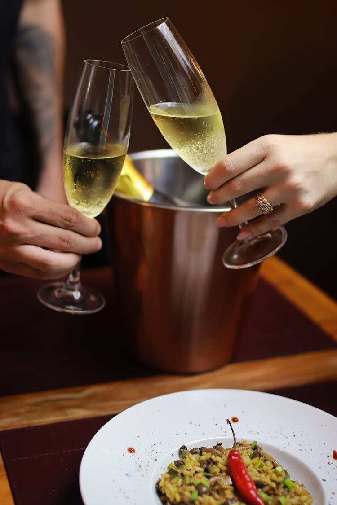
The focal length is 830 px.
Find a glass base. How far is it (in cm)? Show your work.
Pixel: (70, 299)
Endpoints: (37, 293), (104, 304)
Apparent size = √((104 - 37)² + (304 - 293)²) = 68 px
True size ≈ 6.4 cm
Distance = focal length × true size / apparent size = 830 × 6.4 / 68 = 78.1 cm
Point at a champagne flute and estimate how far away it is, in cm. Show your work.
Pixel: (92, 162)
Endpoints: (69, 312), (108, 61)
Apparent size = √((108 - 69)² + (312 - 61)²) = 254 px
True size ≈ 21.7 cm
Distance = focal length × true size / apparent size = 830 × 21.7 / 254 = 70.9 cm
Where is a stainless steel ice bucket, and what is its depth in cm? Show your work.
Pixel: (175, 272)
Endpoints: (154, 151), (193, 371)
Apparent size = √((193 - 154)² + (371 - 151)²) = 223 px
True size ≈ 21.1 cm
Distance = focal length × true size / apparent size = 830 × 21.1 / 223 = 78.5 cm
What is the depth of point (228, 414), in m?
0.696
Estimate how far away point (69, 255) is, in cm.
74.8
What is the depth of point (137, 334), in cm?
80.8
